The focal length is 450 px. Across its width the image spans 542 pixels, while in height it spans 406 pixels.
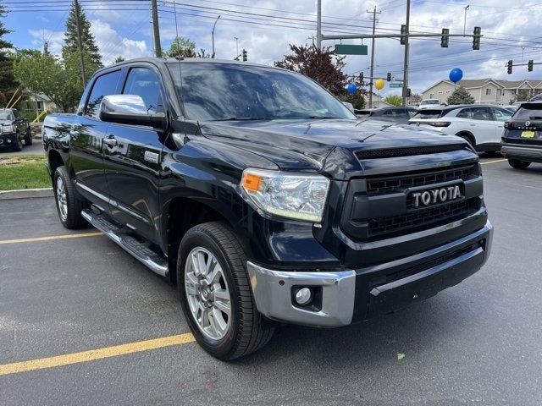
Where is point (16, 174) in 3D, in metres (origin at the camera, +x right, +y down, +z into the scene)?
(-5.44, -0.61, 9.70)

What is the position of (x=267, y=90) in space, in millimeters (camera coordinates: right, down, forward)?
(-32, -954, 3832)

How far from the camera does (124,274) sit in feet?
14.2

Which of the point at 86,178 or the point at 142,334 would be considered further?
the point at 86,178

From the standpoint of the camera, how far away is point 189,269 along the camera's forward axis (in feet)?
9.73

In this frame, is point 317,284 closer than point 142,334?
Yes

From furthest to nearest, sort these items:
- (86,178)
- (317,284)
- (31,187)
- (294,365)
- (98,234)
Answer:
(31,187), (98,234), (86,178), (294,365), (317,284)

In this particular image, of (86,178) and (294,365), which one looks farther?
(86,178)

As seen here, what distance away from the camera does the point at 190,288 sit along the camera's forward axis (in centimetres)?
297

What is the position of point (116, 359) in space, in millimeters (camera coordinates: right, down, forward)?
(-975, 992, 2867)

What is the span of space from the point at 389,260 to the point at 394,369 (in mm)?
776

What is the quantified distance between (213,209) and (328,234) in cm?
75

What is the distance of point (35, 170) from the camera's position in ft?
33.9

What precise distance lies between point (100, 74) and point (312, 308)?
13.4ft

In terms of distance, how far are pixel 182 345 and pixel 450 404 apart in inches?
66.1

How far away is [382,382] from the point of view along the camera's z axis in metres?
2.63

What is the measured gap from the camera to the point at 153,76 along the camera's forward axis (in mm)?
3703

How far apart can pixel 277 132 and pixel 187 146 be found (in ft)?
2.03

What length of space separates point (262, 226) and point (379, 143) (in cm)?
83

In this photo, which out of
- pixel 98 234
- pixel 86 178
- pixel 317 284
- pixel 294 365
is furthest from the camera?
pixel 98 234

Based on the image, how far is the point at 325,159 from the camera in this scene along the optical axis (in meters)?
2.39

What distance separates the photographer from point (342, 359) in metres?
2.86

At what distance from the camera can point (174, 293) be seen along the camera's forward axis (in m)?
3.86
